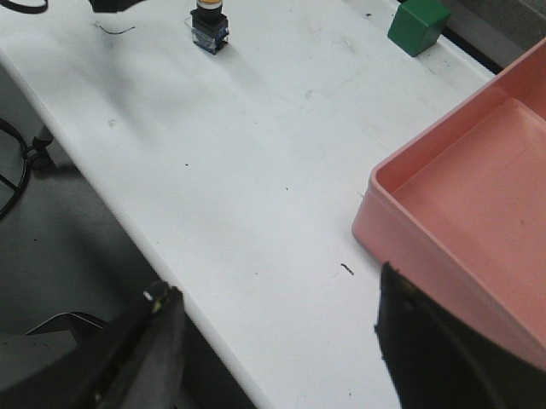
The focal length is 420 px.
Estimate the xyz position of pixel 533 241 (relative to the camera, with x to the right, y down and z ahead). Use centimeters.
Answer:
(26.6, 4.8, 42.9)

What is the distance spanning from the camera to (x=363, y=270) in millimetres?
401

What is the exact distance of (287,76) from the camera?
0.512 metres

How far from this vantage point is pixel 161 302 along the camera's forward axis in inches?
3.84

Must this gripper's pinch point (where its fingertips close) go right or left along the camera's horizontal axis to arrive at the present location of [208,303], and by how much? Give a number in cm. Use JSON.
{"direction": "left", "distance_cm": 5.7}

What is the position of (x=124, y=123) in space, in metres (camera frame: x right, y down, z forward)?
(-0.156, -0.076, 0.451)

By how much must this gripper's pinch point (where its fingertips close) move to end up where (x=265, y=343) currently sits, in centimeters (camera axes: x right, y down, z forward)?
(-0.7, 9.5, 24.3)

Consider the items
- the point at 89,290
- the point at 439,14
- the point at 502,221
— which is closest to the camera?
the point at 502,221

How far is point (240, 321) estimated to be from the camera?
0.366m

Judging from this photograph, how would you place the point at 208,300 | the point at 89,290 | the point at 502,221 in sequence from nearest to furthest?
the point at 208,300
the point at 502,221
the point at 89,290

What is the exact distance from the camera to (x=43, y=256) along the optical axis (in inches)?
45.48

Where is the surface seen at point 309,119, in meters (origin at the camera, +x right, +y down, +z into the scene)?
(0.045, -0.086, 0.483)

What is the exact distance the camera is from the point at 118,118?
45.4cm

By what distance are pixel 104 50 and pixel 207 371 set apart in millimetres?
831

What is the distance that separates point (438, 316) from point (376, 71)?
48.9 centimetres

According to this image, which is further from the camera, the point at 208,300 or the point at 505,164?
the point at 505,164

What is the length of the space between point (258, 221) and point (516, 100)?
0.356 meters

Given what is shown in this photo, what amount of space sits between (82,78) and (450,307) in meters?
0.440

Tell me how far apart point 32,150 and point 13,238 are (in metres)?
0.283

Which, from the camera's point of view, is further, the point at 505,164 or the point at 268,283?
the point at 505,164

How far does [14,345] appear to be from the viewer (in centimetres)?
68.1

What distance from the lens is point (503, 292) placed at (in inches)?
15.79

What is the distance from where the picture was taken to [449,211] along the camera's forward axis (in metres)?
0.434

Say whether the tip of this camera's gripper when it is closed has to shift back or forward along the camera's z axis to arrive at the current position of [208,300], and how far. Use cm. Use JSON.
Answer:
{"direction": "forward", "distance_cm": 25.5}

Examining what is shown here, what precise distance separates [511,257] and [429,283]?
0.410ft

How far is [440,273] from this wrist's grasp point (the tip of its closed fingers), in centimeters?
25.1

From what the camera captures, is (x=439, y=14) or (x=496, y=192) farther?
(x=439, y=14)
